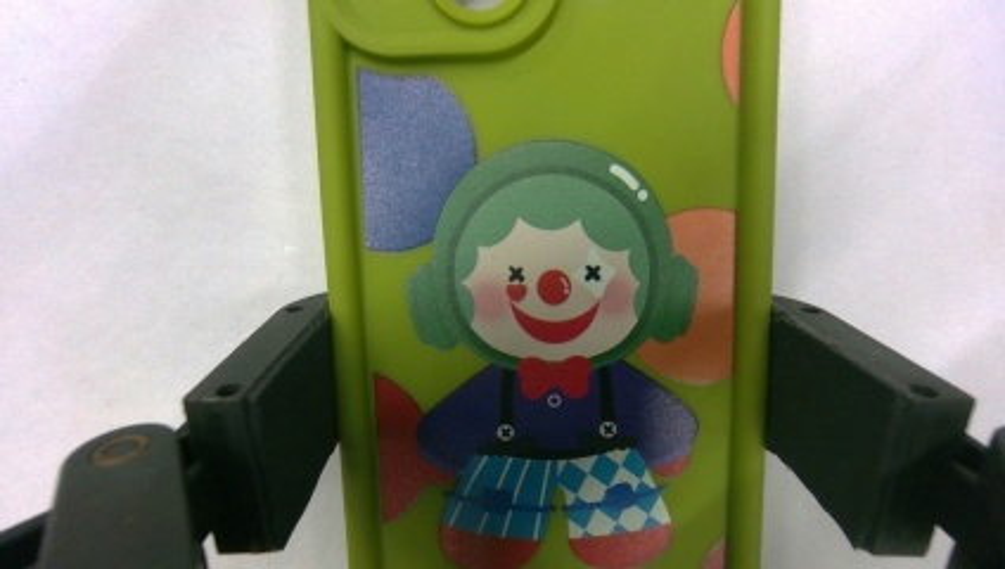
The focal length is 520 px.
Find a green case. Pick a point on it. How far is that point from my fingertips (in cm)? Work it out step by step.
Where the fingertips would meet: pixel (546, 319), depth ≈ 11.4 cm
Green case: pixel (546, 129), depth ≈ 7.7 cm
Ahead = object depth - fingertip depth = 7.7 - 11.4 = -3.7 cm
Right of the fingertips ≈ -0.3 cm
Down from the fingertips ≈ -3.1 cm
Straight-line distance = √(ahead² + right² + down²) = √((-3.7)² + (-0.3)² + (-3.1)²) = 4.8 cm
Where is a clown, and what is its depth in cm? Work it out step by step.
Pixel: (553, 283)
Edges: (553, 143), (553, 518)
Size in the image = 518 - 143 = 375 px
Real size ≈ 6.0 cm
Depth = focal length · real size / size in the image = 520 · 6.0 / 375 = 8.3 cm
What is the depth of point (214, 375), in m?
0.07
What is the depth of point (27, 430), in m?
0.10
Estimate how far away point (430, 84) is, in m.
0.08
